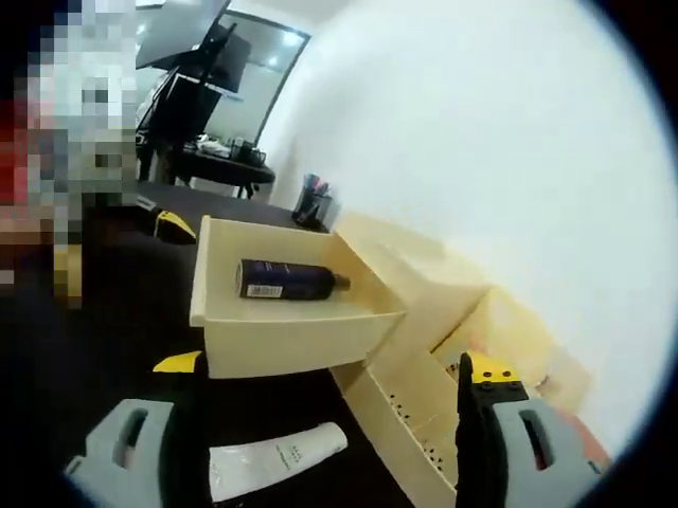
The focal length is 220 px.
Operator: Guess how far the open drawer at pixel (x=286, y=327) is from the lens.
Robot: 105 millimeters
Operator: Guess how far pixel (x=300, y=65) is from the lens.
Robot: 1478 millimeters
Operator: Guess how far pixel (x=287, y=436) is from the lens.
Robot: 119 millimeters
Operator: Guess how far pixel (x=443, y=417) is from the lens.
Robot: 154 millimeters
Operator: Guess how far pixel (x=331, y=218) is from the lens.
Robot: 657 millimeters
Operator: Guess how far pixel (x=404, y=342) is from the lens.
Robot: 174 millimeters
